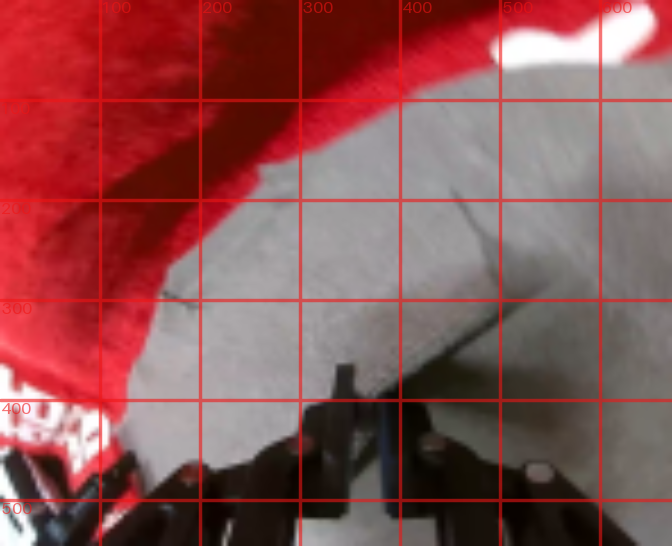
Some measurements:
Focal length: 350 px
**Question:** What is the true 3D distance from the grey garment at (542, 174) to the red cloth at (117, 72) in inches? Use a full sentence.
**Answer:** The real-world distance between the grey garment at (542, 174) and the red cloth at (117, 72) is approximately 9.5 inches.

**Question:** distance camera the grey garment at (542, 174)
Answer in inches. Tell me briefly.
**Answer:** The grey garment at (542, 174) sits 5.0 inches from the camera.

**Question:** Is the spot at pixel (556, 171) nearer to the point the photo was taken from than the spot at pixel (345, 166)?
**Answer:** Yes.

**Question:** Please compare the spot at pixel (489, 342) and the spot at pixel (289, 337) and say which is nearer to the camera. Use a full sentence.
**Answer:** Comparing the spot at pixel (489, 342) with the spot at pixel (289, 337), the nearer to the camera is the spot at pixel (489, 342).

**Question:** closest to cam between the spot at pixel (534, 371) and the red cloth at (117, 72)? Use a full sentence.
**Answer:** When the spot at pixel (534, 371) and the red cloth at (117, 72) are compared by distance to the camera, the closer is the spot at pixel (534, 371).

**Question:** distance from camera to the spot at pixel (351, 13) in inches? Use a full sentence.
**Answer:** The estimated depth of the spot at pixel (351, 13) from the camera is 7.1 inches.

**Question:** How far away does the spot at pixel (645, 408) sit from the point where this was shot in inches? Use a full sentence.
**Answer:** Measured from the camera, the spot at pixel (645, 408) is 3.3 inches away.

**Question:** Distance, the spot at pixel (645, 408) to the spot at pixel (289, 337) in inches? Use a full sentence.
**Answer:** The vector from the spot at pixel (645, 408) to the spot at pixel (289, 337) has a length of 6.7 inches.

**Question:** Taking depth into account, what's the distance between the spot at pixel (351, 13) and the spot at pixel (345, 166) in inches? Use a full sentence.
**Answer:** The straight-line distance between the spot at pixel (351, 13) and the spot at pixel (345, 166) is 4.3 inches.

